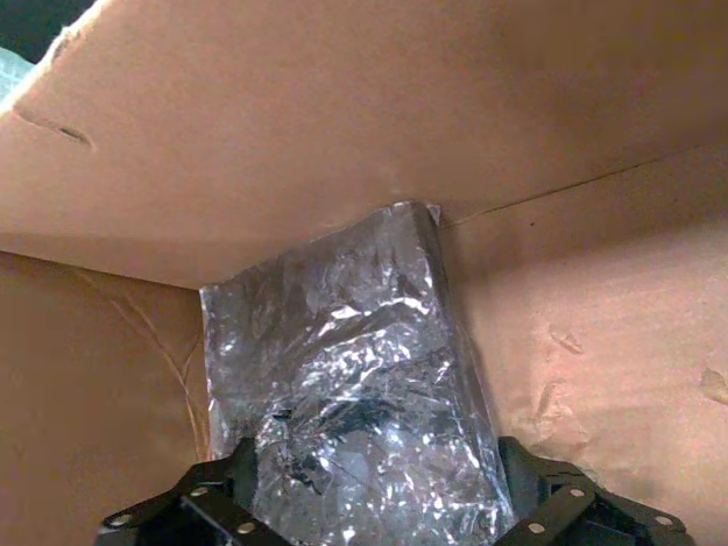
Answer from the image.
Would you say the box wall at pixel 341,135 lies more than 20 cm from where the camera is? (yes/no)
no
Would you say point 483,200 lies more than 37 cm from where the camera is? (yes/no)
no
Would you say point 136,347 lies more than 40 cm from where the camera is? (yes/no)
no
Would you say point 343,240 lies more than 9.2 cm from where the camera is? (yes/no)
yes
